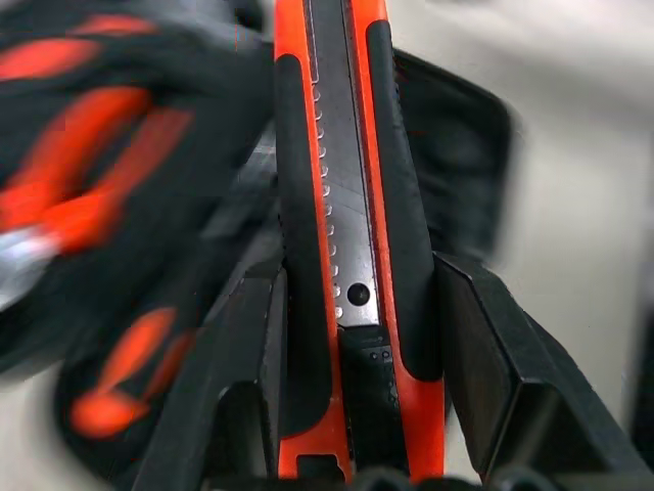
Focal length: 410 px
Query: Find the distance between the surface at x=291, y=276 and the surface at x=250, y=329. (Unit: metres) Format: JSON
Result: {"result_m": 0.028}
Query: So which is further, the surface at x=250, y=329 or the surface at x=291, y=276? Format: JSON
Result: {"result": "surface at x=291, y=276"}
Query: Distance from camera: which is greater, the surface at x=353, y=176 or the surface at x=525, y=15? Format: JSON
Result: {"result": "surface at x=525, y=15"}
